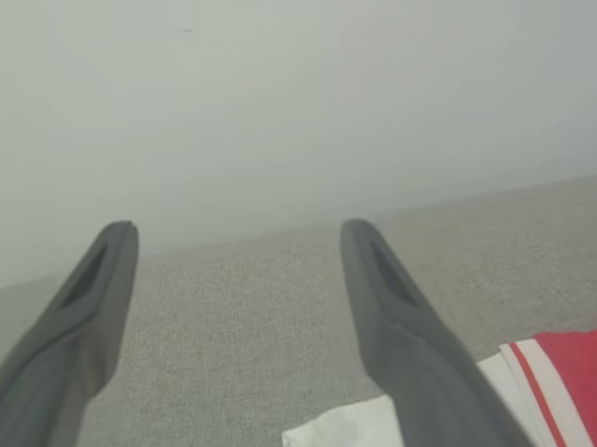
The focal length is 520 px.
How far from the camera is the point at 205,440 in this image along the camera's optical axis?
26.3cm

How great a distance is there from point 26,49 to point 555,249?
0.515 meters

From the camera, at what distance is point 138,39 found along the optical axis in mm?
509

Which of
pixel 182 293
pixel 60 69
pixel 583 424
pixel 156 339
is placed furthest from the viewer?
pixel 60 69

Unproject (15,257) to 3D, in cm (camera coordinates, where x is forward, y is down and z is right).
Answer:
(62.0, 4.3, -35.8)

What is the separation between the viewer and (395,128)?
57.8cm

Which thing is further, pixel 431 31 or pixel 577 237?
pixel 431 31

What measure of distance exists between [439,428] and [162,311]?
12.74 inches

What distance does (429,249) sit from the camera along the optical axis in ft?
1.265

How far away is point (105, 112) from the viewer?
541 mm

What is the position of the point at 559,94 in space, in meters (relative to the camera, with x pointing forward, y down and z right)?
(0.574, -0.142, 0.283)

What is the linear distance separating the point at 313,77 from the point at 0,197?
1.283ft

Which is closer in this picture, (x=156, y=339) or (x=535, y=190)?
(x=156, y=339)

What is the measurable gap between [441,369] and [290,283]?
0.991 ft

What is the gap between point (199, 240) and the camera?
2.044ft

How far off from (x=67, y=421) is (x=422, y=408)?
5.0 cm

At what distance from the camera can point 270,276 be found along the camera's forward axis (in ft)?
1.277

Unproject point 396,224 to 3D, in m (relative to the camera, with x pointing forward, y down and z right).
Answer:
(0.429, 0.001, 0.079)

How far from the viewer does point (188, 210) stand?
60.6 centimetres

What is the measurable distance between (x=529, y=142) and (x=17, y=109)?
1.879ft

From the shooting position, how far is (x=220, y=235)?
0.623 m

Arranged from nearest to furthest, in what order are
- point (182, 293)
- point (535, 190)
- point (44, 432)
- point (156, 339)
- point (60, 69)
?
point (44, 432) < point (156, 339) < point (182, 293) < point (535, 190) < point (60, 69)

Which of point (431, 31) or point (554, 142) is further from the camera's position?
point (554, 142)
